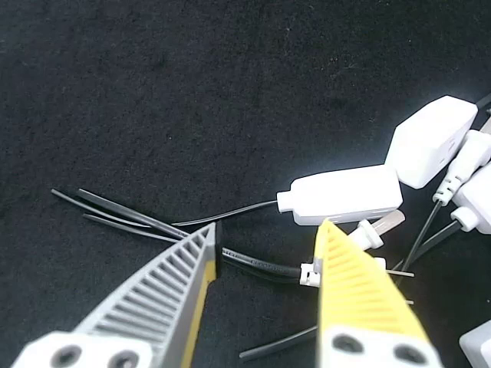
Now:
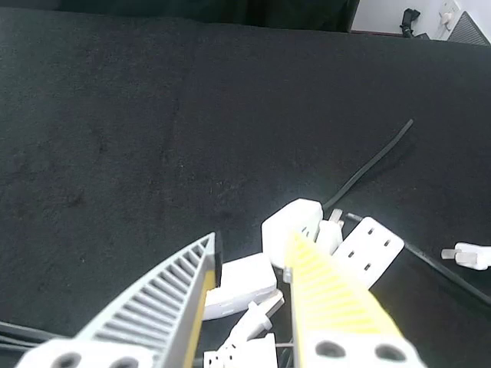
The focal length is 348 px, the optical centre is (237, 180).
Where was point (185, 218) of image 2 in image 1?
[287, 100]
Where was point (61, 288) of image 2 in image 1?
[148, 164]
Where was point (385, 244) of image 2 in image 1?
out of view
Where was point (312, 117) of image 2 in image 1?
out of view
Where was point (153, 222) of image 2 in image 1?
[249, 101]
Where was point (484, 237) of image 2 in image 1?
out of view
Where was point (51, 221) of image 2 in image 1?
[133, 84]
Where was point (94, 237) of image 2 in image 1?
[181, 110]
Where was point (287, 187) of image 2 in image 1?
[425, 73]
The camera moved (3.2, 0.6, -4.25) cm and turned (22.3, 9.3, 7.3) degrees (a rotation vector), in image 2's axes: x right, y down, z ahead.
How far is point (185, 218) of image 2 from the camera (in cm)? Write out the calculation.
Match in image 1: (287, 100)
Lens distortion: small
Corrected for the turn = (287, 100) rotated by (-22.3, -9.3, -7.3) degrees = (228, 235)
Parallax in x = 228 - 185 = 43 px
Pixels from centre = 228 - 237 = -9 px
Depth = (focal length × move right - pixels from centre × move ahead) / parallax = (348 × 3.2 - (-9) × (-4.25)) / 43 = (1113.6 - 38.25) / 43 = 1075.35 / 43 = 25.0 cm
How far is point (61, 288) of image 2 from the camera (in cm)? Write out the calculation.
Match in image 1: (148, 164)
Lens distortion: small
Corrected for the turn = (148, 164) rotated by (-22.3, -9.3, -7.3) degrees = (83, 325)
Parallax in y = 325 - 288 = 37 px
Pixels from centre = 325 - 180 = 145 px
Depth = (focal length × move down - pixels from centre × move ahead) / parallax = (348 × 0.6 - 145 × (-4.25)) / 37 = (208.8 - (-616.25)) / 37 = 825.05 / 37 = 22.3 cm
